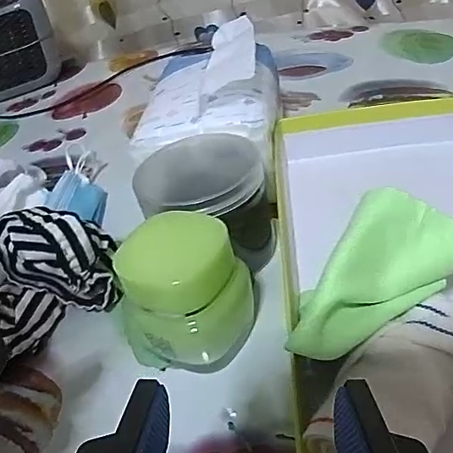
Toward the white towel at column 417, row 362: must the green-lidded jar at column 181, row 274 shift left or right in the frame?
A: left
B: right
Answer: B
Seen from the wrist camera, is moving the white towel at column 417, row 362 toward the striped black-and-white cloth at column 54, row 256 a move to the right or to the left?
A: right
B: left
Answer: B
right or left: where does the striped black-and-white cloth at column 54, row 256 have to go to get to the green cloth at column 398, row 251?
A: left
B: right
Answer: B
